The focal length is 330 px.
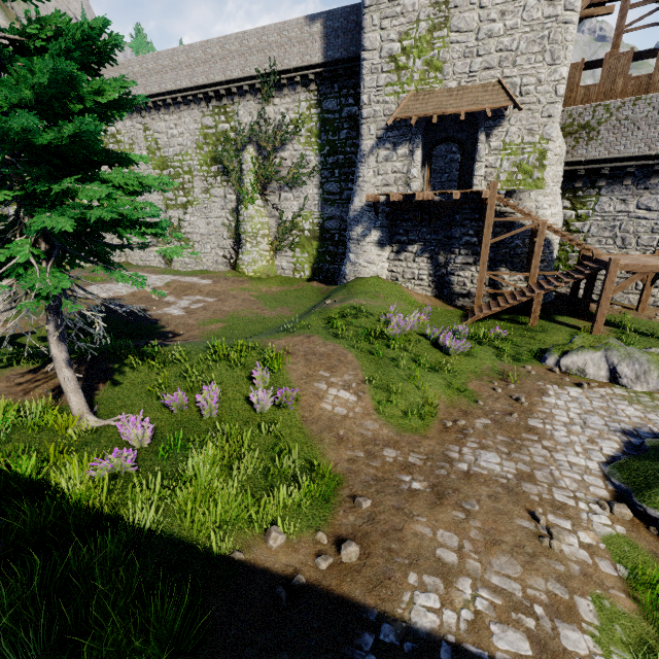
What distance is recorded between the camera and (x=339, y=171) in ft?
74.7

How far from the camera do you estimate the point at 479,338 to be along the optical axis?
14.0m

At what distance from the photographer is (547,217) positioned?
55.4 ft

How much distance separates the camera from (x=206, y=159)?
2614 cm

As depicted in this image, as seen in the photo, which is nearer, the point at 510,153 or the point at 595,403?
the point at 595,403

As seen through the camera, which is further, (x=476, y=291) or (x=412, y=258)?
(x=412, y=258)

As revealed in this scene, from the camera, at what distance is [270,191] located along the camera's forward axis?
80.4 ft

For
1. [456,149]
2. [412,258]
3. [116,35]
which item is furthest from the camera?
[456,149]

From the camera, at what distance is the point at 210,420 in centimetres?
797

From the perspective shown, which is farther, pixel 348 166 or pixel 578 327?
pixel 348 166

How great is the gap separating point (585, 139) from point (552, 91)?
3.42 m

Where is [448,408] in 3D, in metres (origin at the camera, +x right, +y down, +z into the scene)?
(3.43, 2.27, 9.50)

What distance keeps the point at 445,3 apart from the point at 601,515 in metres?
21.4

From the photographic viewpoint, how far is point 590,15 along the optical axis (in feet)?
59.7

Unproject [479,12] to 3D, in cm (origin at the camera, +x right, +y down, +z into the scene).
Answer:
(702, -1483, 1544)

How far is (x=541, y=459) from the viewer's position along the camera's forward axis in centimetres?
741

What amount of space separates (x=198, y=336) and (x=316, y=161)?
1543 cm

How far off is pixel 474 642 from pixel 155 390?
8.72 metres

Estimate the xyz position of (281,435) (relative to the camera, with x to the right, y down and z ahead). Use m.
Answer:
(-1.13, 2.50, 7.81)

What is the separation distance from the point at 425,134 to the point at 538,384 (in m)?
14.9

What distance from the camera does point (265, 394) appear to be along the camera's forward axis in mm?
8344

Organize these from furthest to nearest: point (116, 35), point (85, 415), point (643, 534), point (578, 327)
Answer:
point (578, 327) > point (85, 415) > point (116, 35) > point (643, 534)

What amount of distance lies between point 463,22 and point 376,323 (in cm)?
1522
